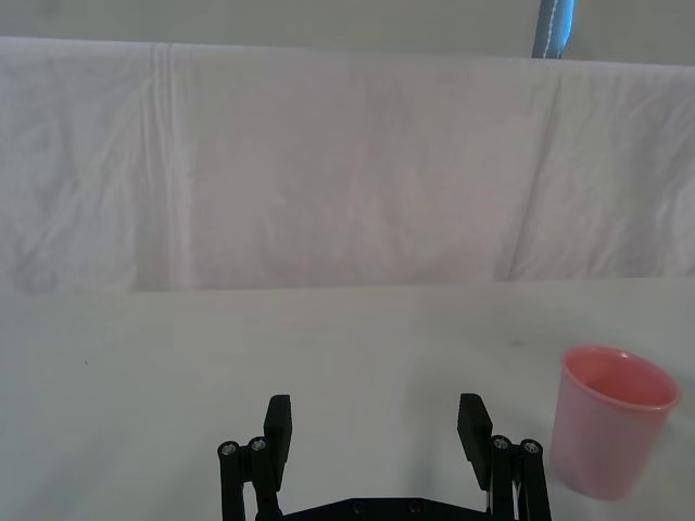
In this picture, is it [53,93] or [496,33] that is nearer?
[53,93]

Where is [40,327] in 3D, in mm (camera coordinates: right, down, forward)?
(-345, 74, 475)

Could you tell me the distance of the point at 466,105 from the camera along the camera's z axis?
54.8 centimetres

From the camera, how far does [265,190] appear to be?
564mm

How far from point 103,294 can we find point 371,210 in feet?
1.22

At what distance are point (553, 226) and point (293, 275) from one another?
1.287 feet

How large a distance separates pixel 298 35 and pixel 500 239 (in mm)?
410

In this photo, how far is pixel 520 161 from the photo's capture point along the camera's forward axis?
59.1 cm

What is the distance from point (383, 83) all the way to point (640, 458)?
0.45 m

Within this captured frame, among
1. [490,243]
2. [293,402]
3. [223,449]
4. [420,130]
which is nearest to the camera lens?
[223,449]

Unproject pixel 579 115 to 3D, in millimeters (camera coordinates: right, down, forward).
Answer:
(306, -195, 574)

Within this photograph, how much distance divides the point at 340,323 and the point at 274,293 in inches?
4.66

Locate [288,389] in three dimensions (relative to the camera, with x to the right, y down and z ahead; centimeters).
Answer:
(-5.8, 11.8, 39.5)

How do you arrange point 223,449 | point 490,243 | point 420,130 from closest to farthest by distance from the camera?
point 223,449, point 420,130, point 490,243

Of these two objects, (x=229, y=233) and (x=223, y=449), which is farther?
(x=229, y=233)

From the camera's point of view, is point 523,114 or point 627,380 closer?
point 627,380

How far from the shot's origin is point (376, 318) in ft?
1.69

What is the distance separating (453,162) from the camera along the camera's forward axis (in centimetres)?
58.0

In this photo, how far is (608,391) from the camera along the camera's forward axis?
0.30m

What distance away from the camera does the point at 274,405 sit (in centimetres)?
16.9

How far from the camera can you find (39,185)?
527 mm

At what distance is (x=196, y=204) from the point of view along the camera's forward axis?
0.56 metres

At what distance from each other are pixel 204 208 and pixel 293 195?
0.387 feet
